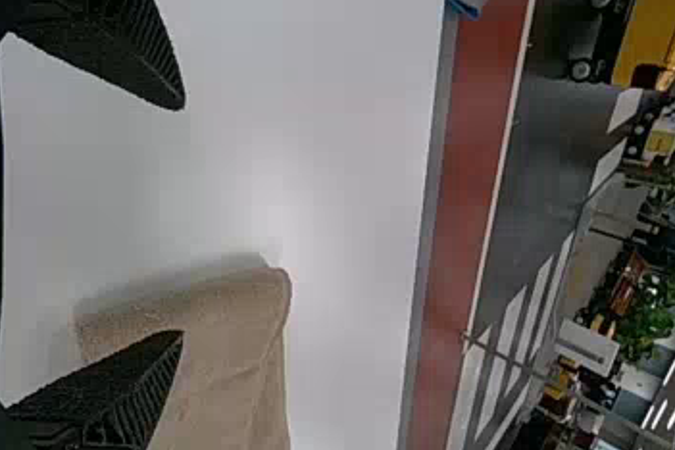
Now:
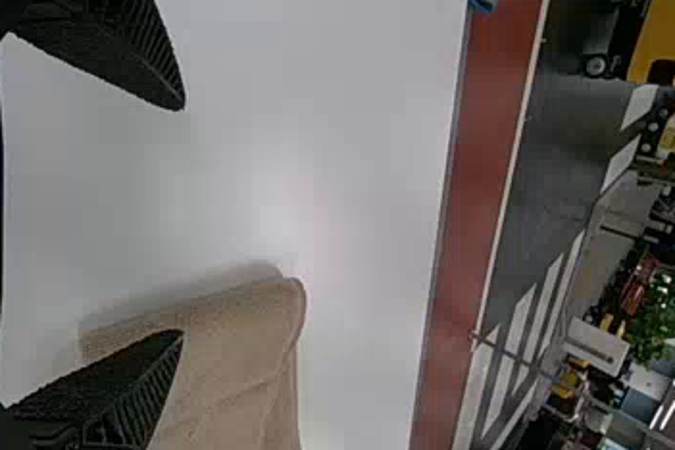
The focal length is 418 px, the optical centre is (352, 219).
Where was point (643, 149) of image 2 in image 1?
[629, 151]
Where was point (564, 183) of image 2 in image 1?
[552, 185]
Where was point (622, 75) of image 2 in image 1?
[606, 79]
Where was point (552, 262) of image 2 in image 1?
[542, 264]
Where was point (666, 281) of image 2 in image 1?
[654, 282]
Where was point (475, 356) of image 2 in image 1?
[467, 358]
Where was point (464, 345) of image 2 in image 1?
[456, 346]
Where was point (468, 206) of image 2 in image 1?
[457, 209]
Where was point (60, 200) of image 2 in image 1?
[57, 191]
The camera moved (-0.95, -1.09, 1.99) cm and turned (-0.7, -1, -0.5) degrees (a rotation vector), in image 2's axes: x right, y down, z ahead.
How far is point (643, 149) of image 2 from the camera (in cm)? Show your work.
In image 1: (629, 151)
Lens distortion: small
Corrected for the turn = (629, 151) rotated by (0.7, 1, 0.5) degrees = (641, 147)
Disparity in x = 641 − 643 = -2 px, too small to triangulate
Depth by eye ≈ 706.3 cm
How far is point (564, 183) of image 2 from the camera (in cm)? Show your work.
In image 1: (552, 185)
Lens distortion: small
Corrected for the turn = (552, 185) rotated by (0.7, 1, 0.5) degrees = (562, 181)
Disparity in x = 562 − 564 = -2 px, too small to triangulate
Depth by eye ≈ 415.2 cm
